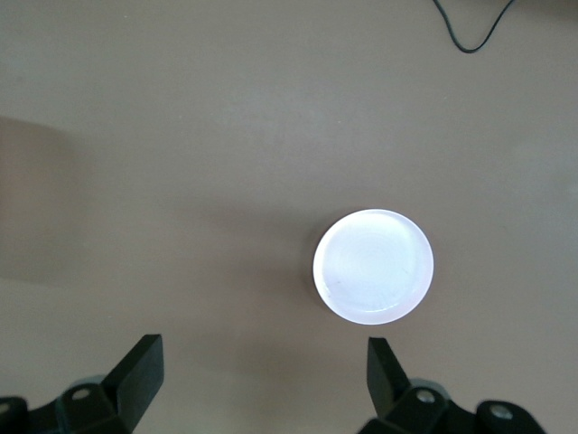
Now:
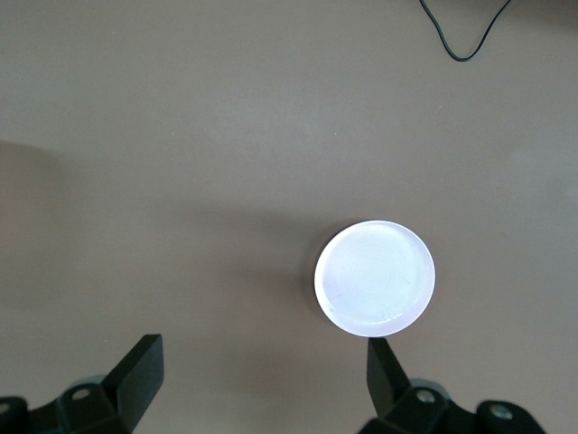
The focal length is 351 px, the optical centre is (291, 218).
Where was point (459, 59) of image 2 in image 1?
[466, 50]
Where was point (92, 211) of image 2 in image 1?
[100, 190]
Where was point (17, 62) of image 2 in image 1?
[33, 43]
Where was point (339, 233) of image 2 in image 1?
[339, 220]
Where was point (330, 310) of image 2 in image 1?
[327, 296]
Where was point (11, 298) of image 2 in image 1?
[21, 272]
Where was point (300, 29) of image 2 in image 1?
[308, 17]
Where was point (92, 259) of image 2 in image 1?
[98, 237]
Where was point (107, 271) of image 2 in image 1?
[112, 249]
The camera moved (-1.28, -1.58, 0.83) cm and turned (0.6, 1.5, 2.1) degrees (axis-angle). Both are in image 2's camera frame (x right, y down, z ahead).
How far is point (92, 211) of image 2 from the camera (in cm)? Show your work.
In image 1: (100, 190)
Lens distortion: small
With the camera's turn undone = (100, 190) rotated by (-0.6, -1.5, -2.1) degrees = (87, 201)
Shift in y = 201 - 211 = -10 px
Pixels from centre = 201 - 218 = -17 px
Depth = (focal length · move down - pixels from centre · move ahead) / shift = (351 · (-1.58) - (-17) · 0.83) / (-10) = (-554.58 - (-14.11)) / (-10) = -540.47 / (-10) = 54.0 cm
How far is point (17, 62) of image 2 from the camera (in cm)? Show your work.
In image 1: (33, 43)
Lens distortion: small
With the camera's turn undone = (33, 43) rotated by (-0.6, -1.5, -2.1) degrees = (14, 54)
Shift in y = 54 - 62 = -8 px, too small to triangulate
Depth ≈ 50.5 cm
